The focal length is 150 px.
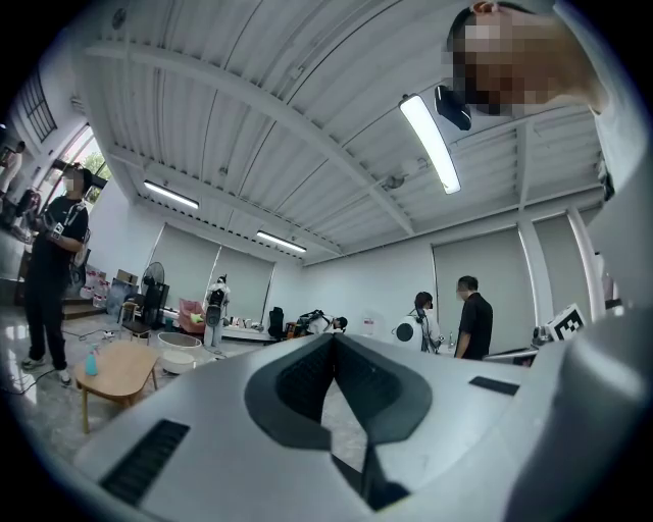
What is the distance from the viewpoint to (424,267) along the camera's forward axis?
2490 mm

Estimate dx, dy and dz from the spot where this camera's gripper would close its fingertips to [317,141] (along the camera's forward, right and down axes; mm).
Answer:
(1160, -121, -1192)

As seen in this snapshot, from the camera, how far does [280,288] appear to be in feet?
15.03

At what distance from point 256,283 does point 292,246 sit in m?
1.92

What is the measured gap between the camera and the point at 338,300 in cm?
367.7

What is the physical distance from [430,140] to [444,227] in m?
1.77

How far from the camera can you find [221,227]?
3.57m

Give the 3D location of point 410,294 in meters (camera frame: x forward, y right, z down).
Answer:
(2.516, 1.444, 0.632)

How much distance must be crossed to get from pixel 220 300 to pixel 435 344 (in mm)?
3510

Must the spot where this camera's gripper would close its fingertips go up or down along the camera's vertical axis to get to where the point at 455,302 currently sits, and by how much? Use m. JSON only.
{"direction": "down", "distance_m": 0.637}

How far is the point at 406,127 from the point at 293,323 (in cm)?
478.9

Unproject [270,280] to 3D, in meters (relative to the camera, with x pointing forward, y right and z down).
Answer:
(4.476, -1.782, 0.675)

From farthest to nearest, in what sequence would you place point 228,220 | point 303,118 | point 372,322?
point 228,220
point 372,322
point 303,118

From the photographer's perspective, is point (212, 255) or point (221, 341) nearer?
point (221, 341)

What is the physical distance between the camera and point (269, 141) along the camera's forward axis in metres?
1.45

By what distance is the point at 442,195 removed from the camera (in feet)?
6.10

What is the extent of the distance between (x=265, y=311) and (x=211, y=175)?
3.64 metres

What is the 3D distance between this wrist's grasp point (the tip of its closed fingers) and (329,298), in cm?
393.5

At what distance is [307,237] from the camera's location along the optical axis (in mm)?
3320

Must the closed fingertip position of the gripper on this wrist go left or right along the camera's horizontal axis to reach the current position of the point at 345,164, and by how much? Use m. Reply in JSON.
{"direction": "right", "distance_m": 0.163}

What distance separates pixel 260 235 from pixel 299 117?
2246 millimetres

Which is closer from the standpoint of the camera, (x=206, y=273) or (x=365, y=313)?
(x=365, y=313)

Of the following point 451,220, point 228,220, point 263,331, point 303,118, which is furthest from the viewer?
point 263,331

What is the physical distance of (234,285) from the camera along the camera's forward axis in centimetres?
382.3

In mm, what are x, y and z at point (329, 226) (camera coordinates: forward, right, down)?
(3114, -9, -659)

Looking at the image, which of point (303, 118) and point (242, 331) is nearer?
point (303, 118)

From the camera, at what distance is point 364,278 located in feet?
10.95
